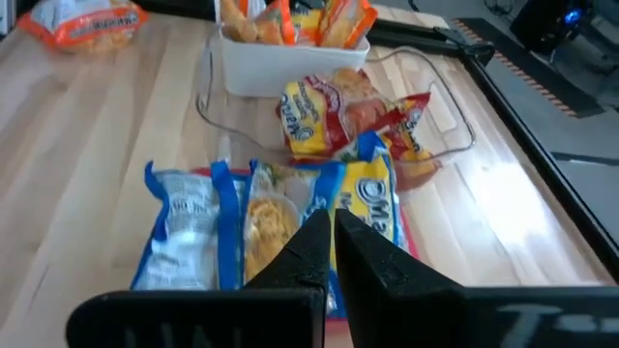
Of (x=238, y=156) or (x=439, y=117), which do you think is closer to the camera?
(x=238, y=156)

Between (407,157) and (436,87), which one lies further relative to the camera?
(436,87)

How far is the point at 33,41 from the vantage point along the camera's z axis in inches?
16.06

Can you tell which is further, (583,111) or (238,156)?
(583,111)

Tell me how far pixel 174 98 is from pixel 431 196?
0.34m

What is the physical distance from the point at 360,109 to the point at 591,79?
3.70m

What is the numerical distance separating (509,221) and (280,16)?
14.30 inches

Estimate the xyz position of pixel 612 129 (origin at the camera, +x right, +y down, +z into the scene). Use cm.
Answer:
(231.3, -34.0, 236.9)

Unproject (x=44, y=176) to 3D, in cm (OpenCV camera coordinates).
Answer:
(-24.5, 0.2, 29.3)

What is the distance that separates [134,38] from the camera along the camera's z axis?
45.6 cm

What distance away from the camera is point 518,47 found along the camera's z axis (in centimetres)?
301.8

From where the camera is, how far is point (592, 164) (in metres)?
2.02

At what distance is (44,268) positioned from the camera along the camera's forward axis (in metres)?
0.24

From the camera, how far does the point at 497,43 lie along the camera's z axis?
9.791 feet

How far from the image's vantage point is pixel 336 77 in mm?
347

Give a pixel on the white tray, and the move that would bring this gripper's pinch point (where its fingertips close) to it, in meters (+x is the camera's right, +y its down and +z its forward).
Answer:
(276, 72), offset (-0.049, -0.145, 0.284)

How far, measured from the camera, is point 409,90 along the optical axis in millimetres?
523

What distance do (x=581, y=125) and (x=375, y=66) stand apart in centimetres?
260.7
